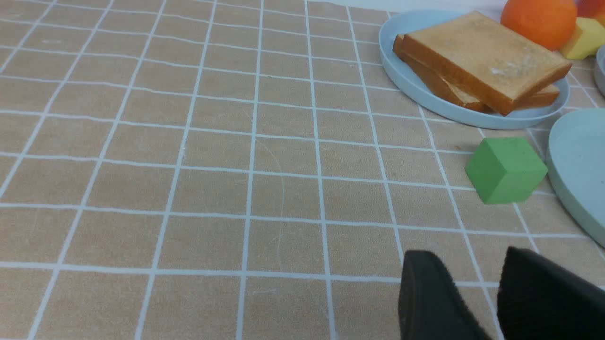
more remote of pixel (284, 123) and pixel (211, 34): pixel (211, 34)
foreground pick, pixel (416, 215) vs pixel (383, 114): pixel (416, 215)
pixel (315, 91) / pixel (22, 142) distance: 22 centimetres
nearest pick (pixel (315, 91), pixel (22, 142)): pixel (22, 142)
